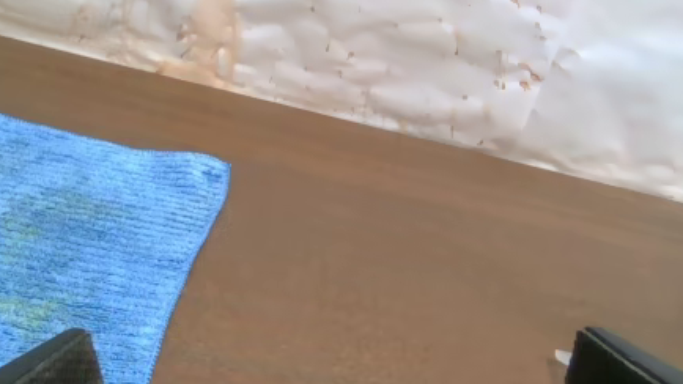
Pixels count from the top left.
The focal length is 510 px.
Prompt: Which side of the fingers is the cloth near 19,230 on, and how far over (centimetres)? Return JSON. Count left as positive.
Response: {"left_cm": 21.4}

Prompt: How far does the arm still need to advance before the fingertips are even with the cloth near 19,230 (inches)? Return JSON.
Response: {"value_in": 7.9}

